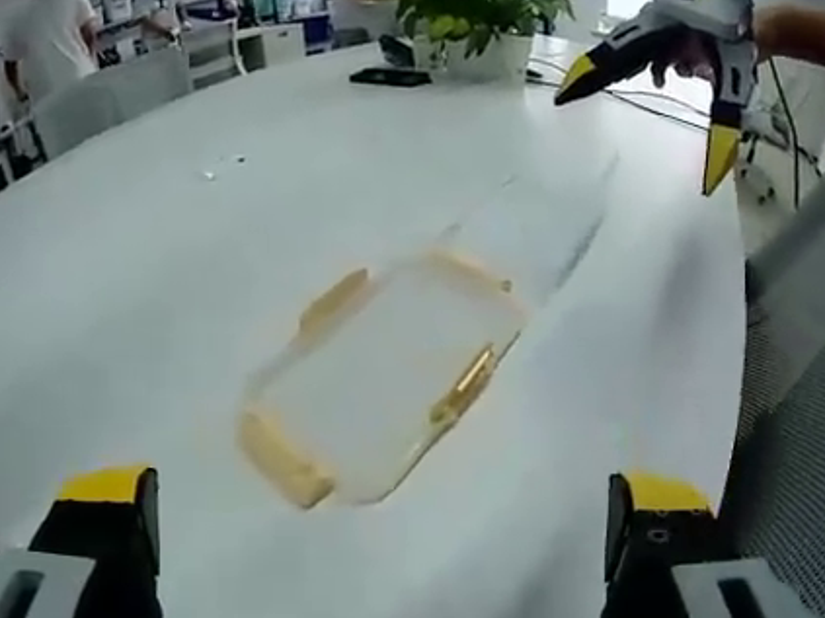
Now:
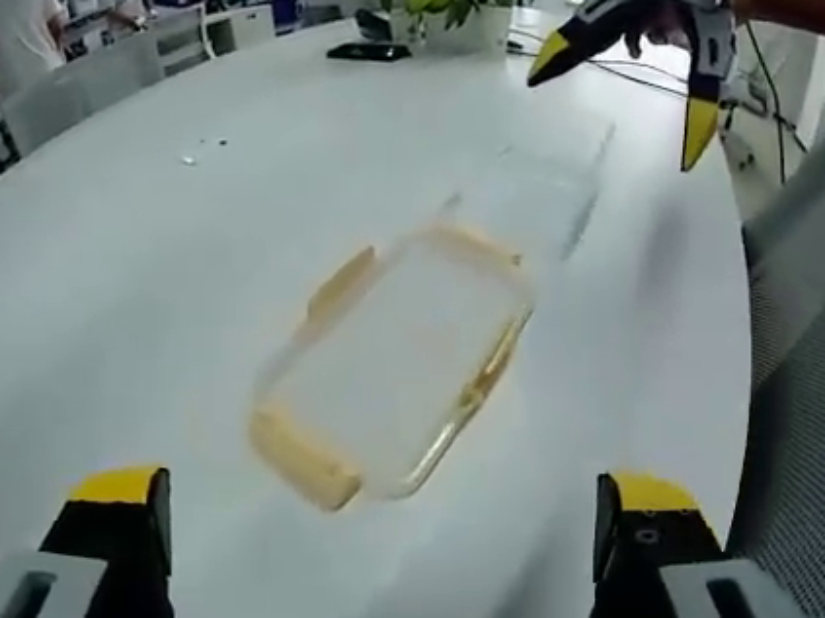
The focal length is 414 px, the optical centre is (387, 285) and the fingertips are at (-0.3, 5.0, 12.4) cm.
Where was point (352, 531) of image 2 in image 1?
[323, 531]
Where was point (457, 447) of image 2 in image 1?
[428, 459]
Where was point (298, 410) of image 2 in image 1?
[286, 414]
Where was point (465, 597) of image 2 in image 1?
[432, 602]
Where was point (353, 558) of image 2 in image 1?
[321, 555]
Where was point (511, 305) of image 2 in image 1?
[498, 328]
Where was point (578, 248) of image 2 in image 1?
[573, 276]
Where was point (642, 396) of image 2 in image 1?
[621, 422]
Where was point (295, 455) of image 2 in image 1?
[274, 454]
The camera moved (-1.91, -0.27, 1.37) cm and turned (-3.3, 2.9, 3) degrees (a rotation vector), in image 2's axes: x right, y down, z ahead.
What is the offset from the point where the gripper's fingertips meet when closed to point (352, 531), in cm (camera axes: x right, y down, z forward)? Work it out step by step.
Match in image 1: (323, 531)
Lens distortion: too large to triangulate
Depth by eye: about 16.6 cm
Right of the camera: about -1.6 cm
Down from the camera: about 11.3 cm
From the fingertips = (right, down, depth) - fingertips = (-1.6, 11.3, 16.6) - (-0.3, 5.0, 12.4) = (-1.3, 6.3, 4.2) cm
Between the fingers? no
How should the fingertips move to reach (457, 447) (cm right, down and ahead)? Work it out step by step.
Match in image 1: (428, 459)
Lens distortion: small
Corrected for the turn = (428, 459) rotated by (3.3, -2.9, -3) degrees = (414, 429)
Shift in x = 414 - 457 = -43 px
Pixels from centre = 414 - 387 = 27 px
Depth = (focal length * move right - pixels from centre * move ahead) / shift = (414 * (-1.91) - 27 * 1.37) / (-43) = (-790.74 - 36.99) / (-43) = -827.73 / (-43) = 19.2 cm
Right of the camera: about 3.5 cm
Down from the camera: about 8.1 cm
From the fingertips = (right, down, depth) - fingertips = (3.5, 8.1, 19.2) - (-0.3, 5.0, 12.4) = (3.8, 3.1, 6.8) cm
Between the fingers? no
